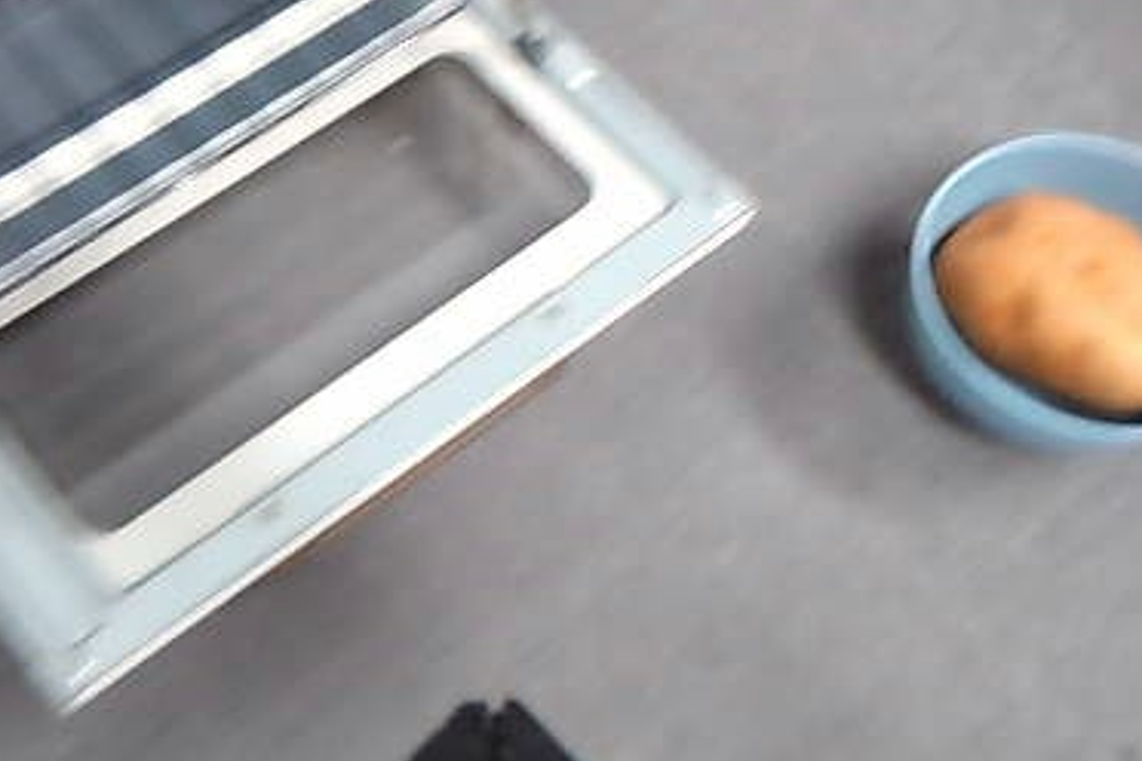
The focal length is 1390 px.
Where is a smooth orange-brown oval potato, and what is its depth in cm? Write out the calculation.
Pixel: (1057, 283)
Edges: (1029, 383), (1113, 215)
Span in the image = sqrt((1113 - 1029)^2 + (383 - 215)^2) = 188 px
Physical span ≈ 6.6 cm
Depth = focal length * physical span / span in the image = 1390 * 6.6 / 188 = 48.8 cm
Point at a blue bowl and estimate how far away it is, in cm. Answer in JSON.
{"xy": [1118, 176], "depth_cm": 51.2}
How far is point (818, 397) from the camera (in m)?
0.524
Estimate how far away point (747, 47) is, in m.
0.587
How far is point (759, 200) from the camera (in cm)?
55.8
